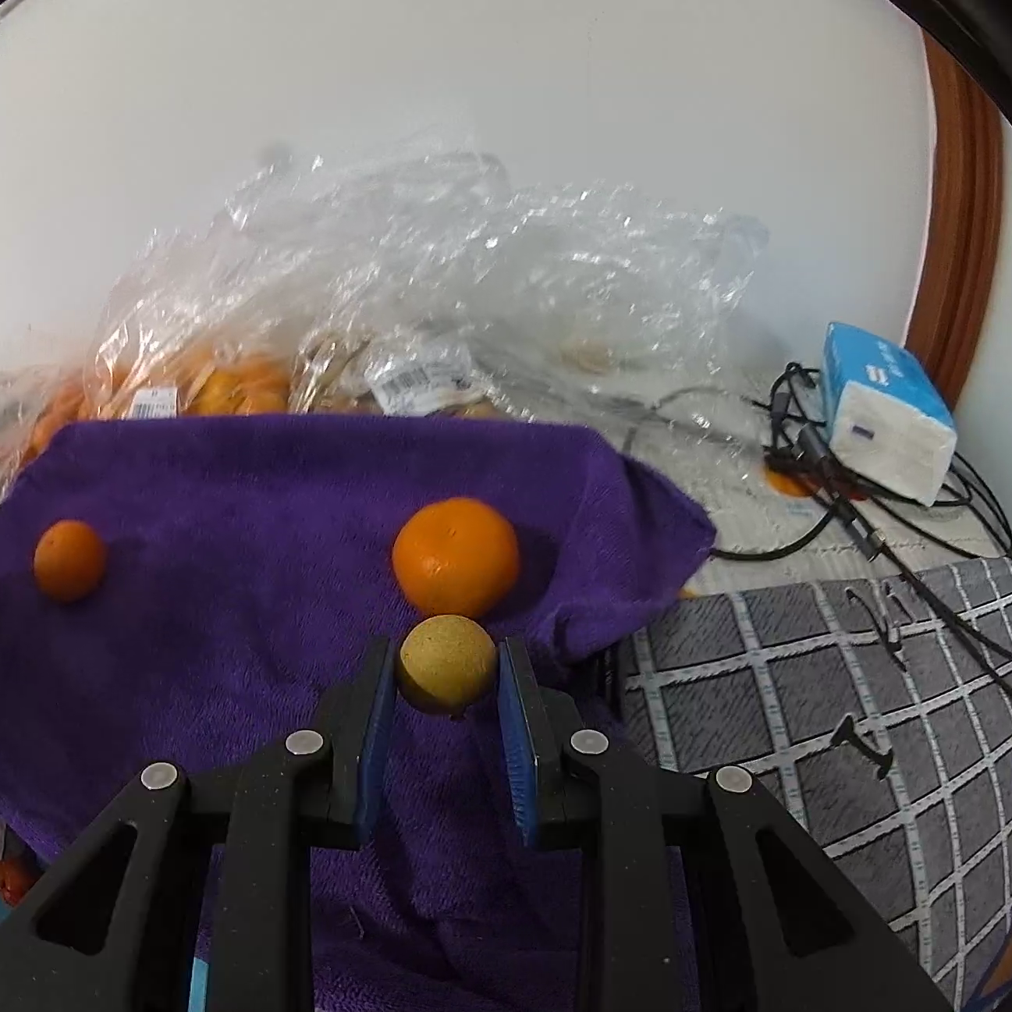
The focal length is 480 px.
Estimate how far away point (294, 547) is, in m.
0.197
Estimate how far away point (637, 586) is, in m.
0.137
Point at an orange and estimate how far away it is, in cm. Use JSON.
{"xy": [456, 552], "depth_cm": 14.9}
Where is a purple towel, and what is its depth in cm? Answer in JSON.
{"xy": [248, 587], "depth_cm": 18.3}
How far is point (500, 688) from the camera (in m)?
0.107
